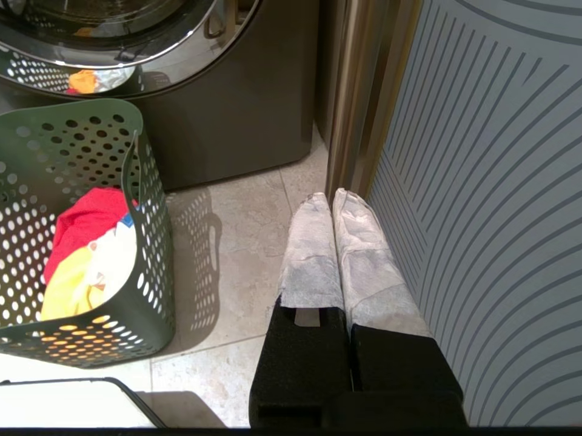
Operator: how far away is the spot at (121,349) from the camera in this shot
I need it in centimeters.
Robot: 62.6 centimeters
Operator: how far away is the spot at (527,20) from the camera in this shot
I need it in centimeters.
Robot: 19.9 centimeters
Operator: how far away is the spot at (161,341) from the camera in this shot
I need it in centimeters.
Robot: 67.8 centimeters
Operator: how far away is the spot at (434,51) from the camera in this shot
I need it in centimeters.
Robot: 28.9 centimeters
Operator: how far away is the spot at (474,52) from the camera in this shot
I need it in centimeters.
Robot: 24.4 centimeters
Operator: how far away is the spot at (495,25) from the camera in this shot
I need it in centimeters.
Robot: 22.2 centimeters
